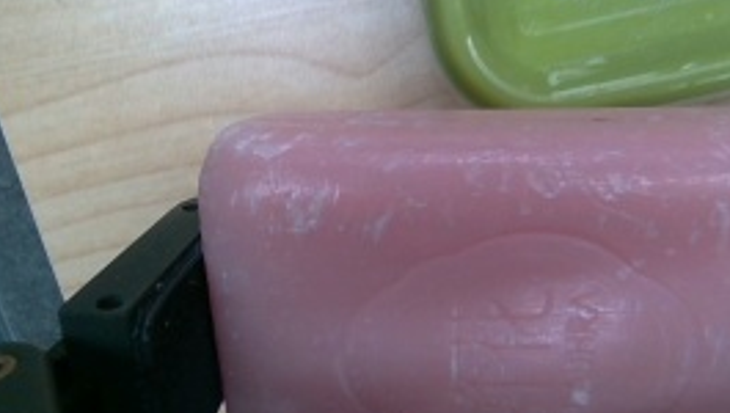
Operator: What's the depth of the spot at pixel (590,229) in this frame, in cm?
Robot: Approximately 6.6 cm.
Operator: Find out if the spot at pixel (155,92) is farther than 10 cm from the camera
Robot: yes
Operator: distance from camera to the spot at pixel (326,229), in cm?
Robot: It's roughly 7.1 cm from the lens.
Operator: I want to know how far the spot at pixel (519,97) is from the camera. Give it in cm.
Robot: Around 10.9 cm.
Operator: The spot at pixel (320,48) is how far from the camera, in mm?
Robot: About 147 mm.
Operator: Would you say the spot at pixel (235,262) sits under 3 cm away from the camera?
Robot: no
